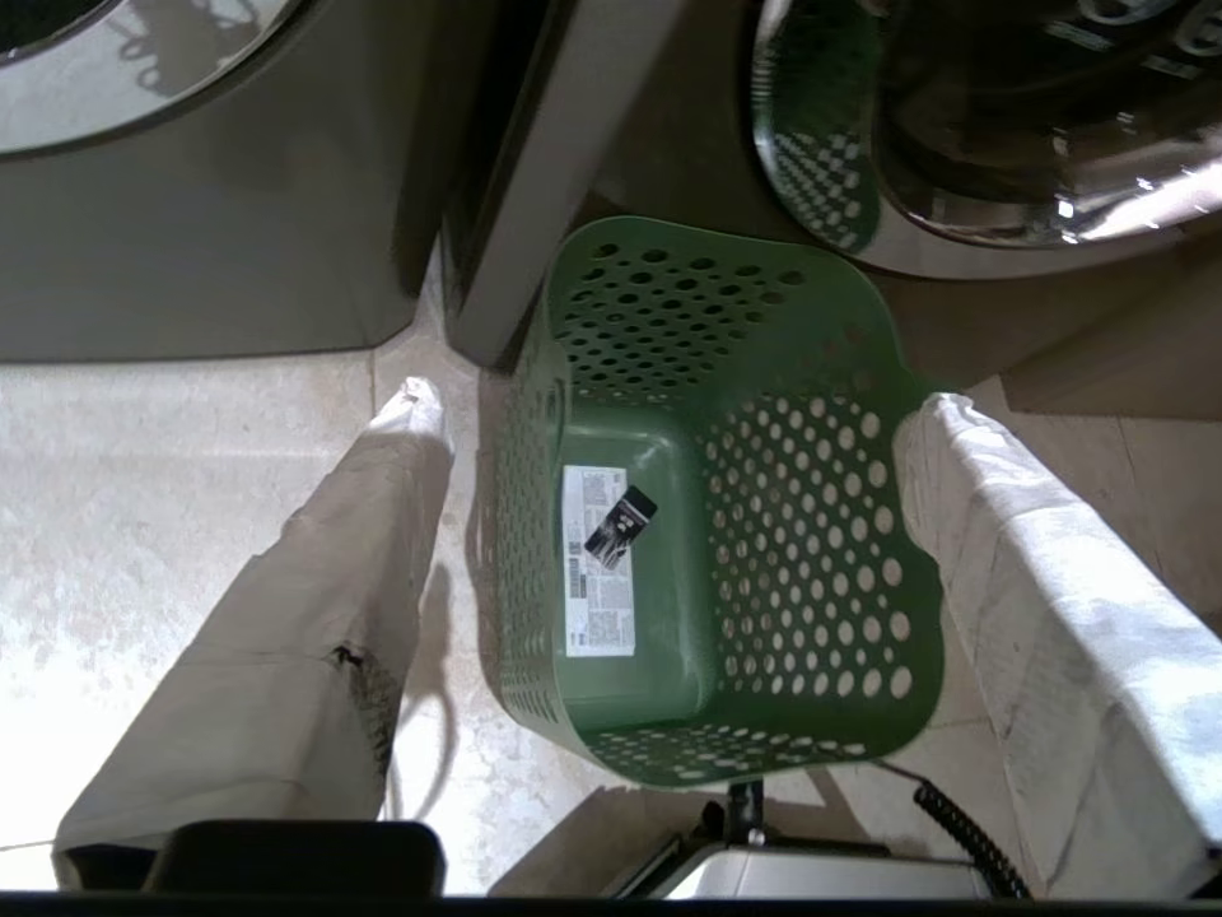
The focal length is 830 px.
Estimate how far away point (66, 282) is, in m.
0.581
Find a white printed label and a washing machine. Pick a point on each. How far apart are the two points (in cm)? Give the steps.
White printed label: pixel (597, 587), depth ≈ 81.2 cm
Washing machine: pixel (976, 142), depth ≈ 52.8 cm
Difference in the image plane ≈ 40.8 cm
Depth difference = 81.2 − 52.8 = 28.4 cm
Distance = √(difference in the image plane² + depth difference²) = √(40.8² + 28.4²) = 49.7 cm
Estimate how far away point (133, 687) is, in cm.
65.5
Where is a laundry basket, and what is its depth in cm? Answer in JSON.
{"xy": [716, 386], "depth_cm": 80.2}
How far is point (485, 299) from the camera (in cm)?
71.5
